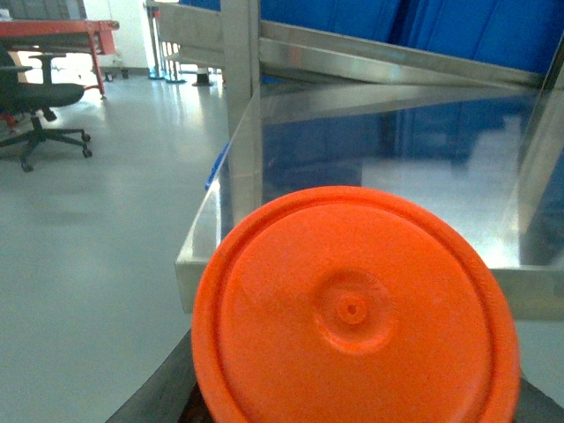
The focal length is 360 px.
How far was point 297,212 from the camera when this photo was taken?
66 mm

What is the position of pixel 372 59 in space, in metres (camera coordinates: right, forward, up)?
(0.162, 0.680, 0.308)

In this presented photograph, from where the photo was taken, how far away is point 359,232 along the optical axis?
0.064 meters

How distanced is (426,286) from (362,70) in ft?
2.306

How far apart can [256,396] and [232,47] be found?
690 millimetres

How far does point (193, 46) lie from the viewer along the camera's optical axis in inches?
27.42

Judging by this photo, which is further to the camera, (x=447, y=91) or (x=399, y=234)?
(x=447, y=91)

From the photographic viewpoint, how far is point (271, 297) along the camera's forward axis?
6.4 centimetres

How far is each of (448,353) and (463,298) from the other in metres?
0.010

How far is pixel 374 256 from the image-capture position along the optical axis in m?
0.063

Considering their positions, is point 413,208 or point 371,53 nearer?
point 413,208

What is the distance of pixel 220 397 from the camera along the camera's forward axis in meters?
0.060

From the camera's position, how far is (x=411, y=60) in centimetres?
70.9

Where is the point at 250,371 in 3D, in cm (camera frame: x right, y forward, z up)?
(-0.6, 6.2, -2.7)

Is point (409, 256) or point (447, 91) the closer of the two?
point (409, 256)

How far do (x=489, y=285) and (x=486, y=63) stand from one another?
2.784 feet

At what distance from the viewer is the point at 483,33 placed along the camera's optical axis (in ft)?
2.339

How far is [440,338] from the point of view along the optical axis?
62 mm

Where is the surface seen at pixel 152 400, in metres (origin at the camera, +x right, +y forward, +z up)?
(-0.024, 0.062, -0.032)

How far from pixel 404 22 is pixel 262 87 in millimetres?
377
